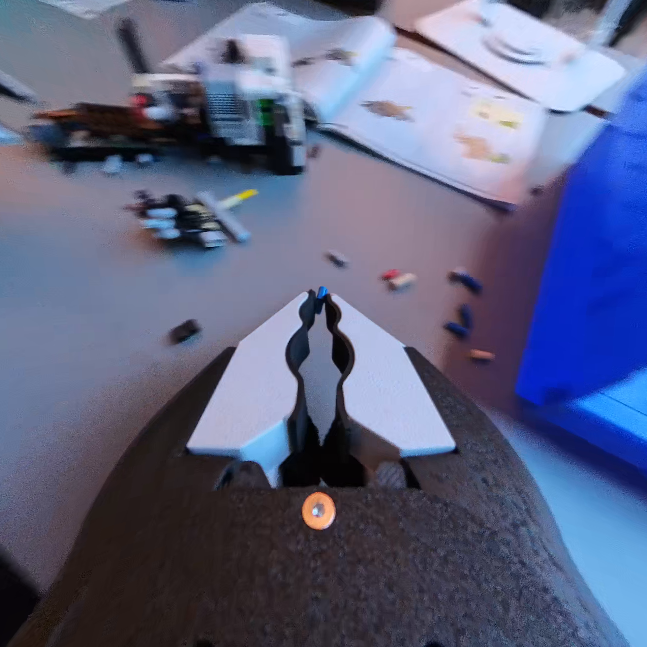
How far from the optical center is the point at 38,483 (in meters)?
0.142

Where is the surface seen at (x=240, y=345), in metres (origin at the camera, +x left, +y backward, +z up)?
(0.030, -0.097, -0.008)

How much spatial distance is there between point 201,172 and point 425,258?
0.665 feet

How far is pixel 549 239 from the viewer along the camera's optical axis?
23.3 centimetres

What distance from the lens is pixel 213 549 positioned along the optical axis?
0.147ft

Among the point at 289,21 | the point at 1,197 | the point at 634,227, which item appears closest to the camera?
the point at 634,227

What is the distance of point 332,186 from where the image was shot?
238 millimetres

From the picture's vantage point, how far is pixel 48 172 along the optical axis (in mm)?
221

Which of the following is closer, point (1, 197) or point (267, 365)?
point (267, 365)

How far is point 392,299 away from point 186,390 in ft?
0.511

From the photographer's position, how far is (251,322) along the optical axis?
0.607ft

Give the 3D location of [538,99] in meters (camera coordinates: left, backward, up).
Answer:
(-0.241, -0.305, 0.251)

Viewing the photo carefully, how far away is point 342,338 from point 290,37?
15.92 inches

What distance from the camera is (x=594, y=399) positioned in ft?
0.422

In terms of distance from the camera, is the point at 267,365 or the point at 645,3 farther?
the point at 645,3

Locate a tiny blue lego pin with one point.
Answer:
[321, 293]

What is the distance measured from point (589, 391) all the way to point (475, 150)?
9.91 inches

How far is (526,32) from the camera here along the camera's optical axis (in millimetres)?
353
